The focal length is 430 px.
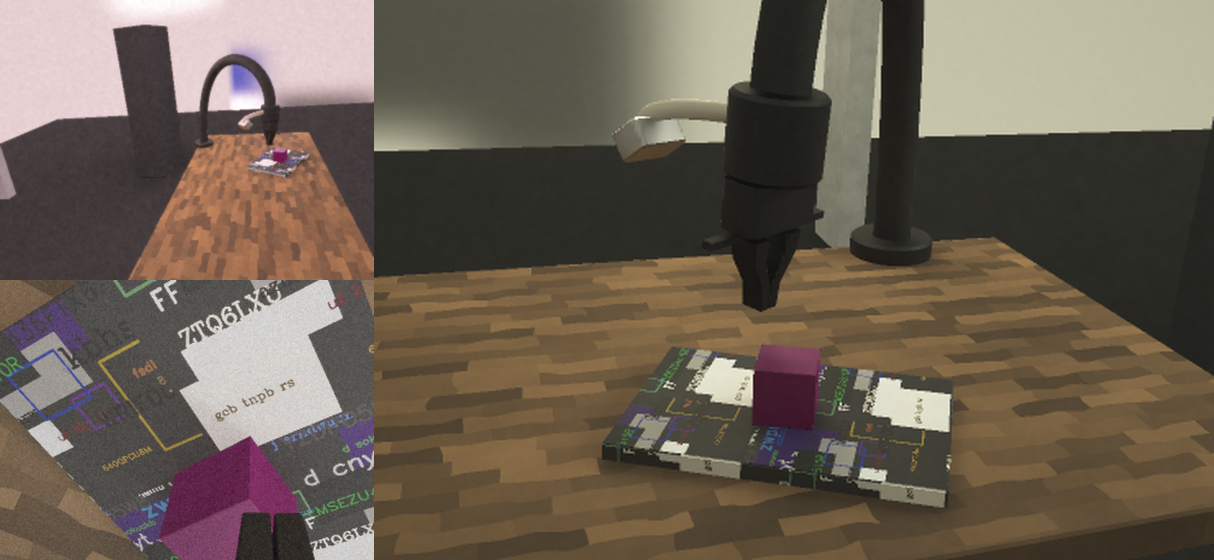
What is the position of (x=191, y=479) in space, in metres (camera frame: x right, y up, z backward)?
(0.002, -0.027, -0.191)

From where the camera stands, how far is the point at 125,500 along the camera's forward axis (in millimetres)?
219

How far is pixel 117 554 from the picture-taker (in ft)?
0.852

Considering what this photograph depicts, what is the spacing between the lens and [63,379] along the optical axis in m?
0.187

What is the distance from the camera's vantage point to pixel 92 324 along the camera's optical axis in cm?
17.2

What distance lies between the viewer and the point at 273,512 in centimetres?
16.7

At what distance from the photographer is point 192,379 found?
7.01 inches

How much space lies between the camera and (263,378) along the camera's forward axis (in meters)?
0.173

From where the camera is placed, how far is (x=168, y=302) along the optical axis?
6.42 inches

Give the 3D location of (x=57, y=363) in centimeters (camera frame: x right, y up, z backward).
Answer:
(-5.2, 2.2, -18.3)

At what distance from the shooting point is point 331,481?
195mm
